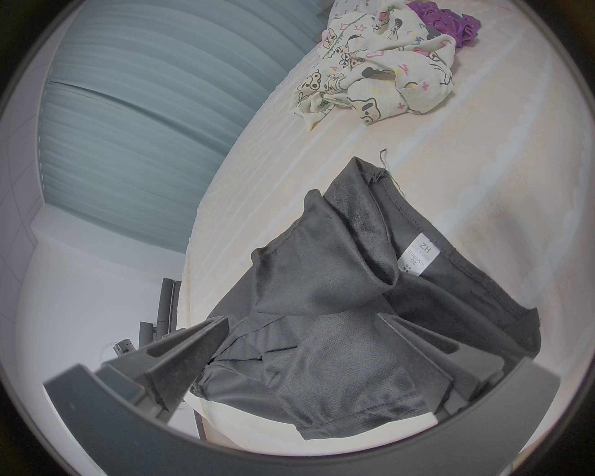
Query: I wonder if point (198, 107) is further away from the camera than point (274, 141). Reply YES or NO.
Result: YES.
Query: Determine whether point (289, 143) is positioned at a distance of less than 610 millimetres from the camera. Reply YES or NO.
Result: YES.
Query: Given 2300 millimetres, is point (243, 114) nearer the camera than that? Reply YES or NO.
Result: YES.
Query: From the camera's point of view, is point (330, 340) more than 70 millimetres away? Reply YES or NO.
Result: YES.
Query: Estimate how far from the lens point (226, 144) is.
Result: About 1255 millimetres.
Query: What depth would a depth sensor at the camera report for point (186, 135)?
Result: About 1073 millimetres.
